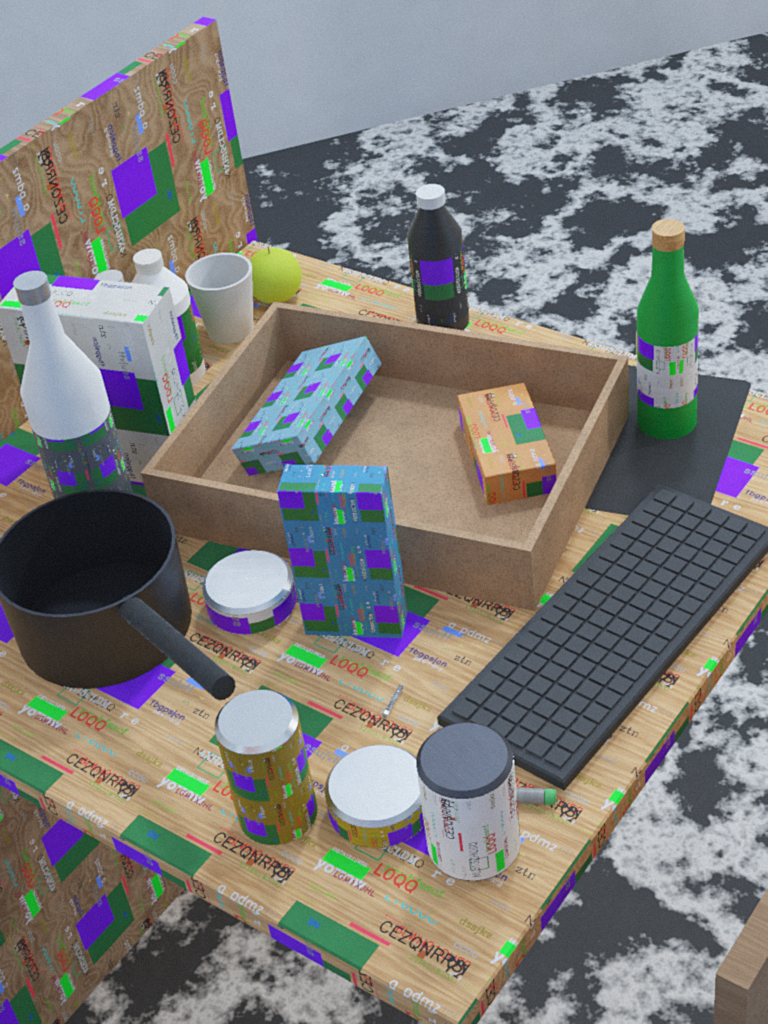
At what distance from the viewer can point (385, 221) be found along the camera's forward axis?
3.734m

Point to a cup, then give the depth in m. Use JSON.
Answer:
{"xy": [223, 295], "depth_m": 1.824}

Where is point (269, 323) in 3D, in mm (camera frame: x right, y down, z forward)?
(-124, -204, 1777)

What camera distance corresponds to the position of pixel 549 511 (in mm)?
1491

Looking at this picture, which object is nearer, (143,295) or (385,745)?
(385,745)

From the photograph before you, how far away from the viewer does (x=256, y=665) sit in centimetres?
149.0

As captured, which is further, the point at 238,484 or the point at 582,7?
the point at 582,7

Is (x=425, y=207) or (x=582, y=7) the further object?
(x=582, y=7)

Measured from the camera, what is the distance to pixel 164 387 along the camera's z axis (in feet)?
5.286

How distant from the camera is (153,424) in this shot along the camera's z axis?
1635 millimetres

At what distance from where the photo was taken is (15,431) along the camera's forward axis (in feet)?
5.892

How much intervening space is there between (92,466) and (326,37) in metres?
2.580

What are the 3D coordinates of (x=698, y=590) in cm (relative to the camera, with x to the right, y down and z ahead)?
(28.3, 7.1, 147.7)

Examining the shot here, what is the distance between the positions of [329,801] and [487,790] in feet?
0.527

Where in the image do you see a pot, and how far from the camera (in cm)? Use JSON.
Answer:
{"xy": [95, 572], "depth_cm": 160.2}

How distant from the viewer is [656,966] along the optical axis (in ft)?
7.290

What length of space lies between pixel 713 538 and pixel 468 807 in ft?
1.426

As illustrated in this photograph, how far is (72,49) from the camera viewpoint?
147.00 inches

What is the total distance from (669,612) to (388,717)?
26.9 centimetres
